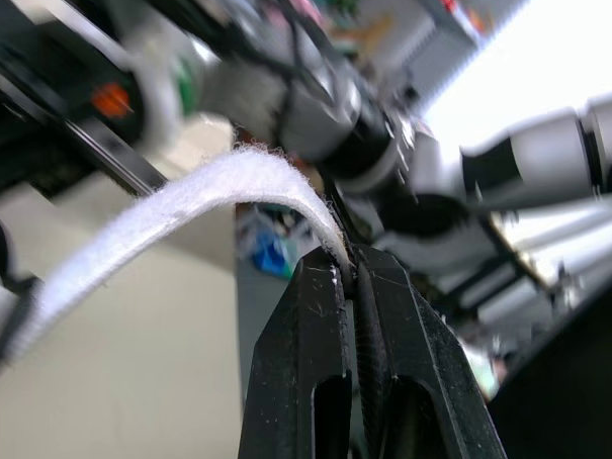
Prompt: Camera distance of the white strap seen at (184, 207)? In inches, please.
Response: 2.5 inches

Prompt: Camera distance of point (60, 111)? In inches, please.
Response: 4.7 inches

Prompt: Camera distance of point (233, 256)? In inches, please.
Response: 10.6 inches

